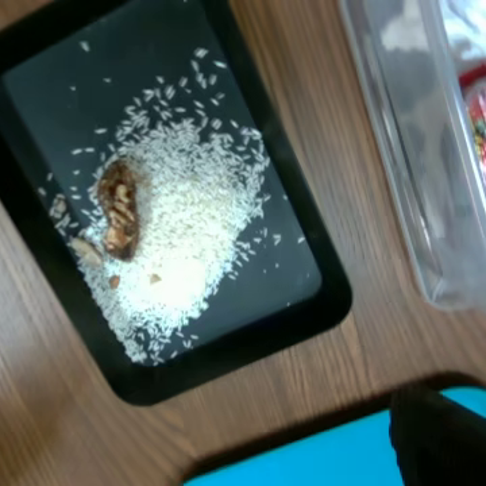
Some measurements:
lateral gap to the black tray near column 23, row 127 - Left: 11.7 cm.
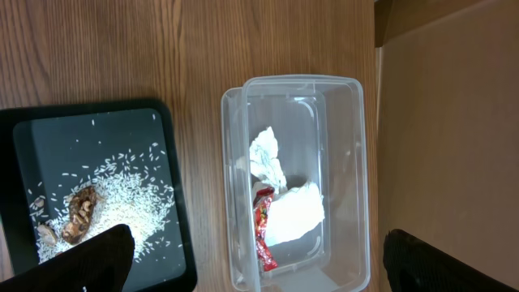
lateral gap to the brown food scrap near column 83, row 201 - Left: 21.7 cm.
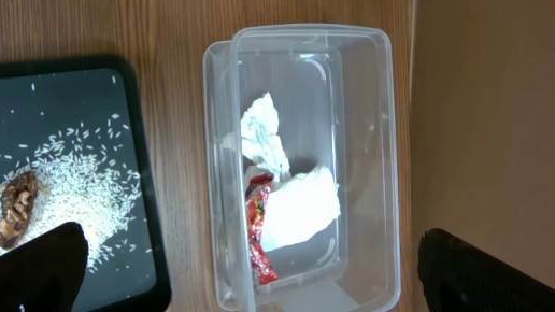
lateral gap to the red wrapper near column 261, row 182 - Right: 0.7 cm.
